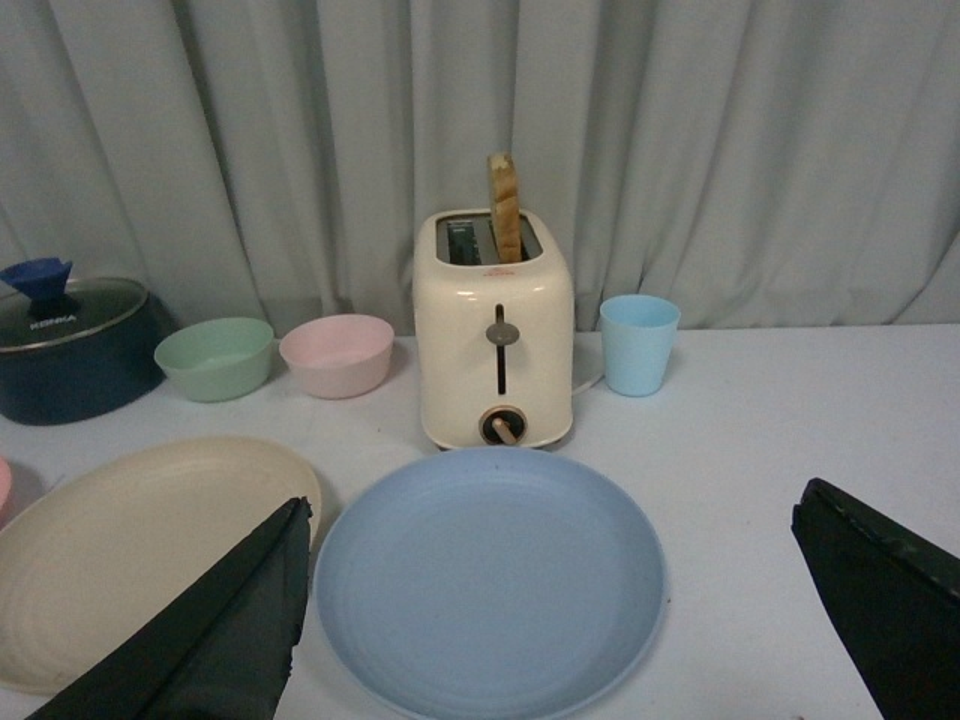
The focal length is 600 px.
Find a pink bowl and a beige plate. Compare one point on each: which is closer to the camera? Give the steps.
Pink bowl: pixel (315, 348), depth ≈ 65.8 cm
Beige plate: pixel (98, 555), depth ≈ 42.6 cm
Comparison: 42.6 < 65.8
Closer: beige plate
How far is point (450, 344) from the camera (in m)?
0.46
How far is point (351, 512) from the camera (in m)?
0.43
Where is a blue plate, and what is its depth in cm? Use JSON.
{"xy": [491, 584], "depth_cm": 39.8}
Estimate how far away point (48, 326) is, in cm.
56.0
